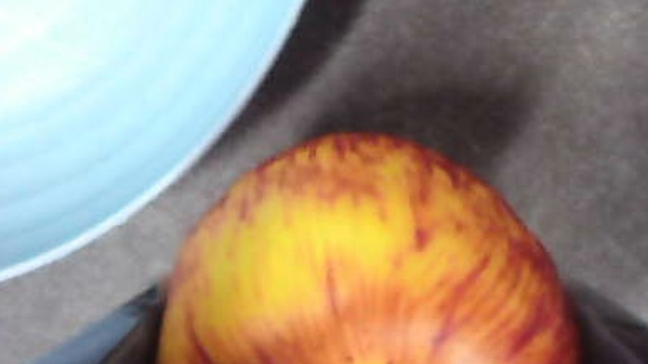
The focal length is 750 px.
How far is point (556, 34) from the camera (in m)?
0.155
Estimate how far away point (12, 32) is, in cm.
15.2
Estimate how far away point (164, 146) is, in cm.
14.2
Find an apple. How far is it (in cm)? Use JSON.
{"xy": [368, 338], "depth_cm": 9.6}
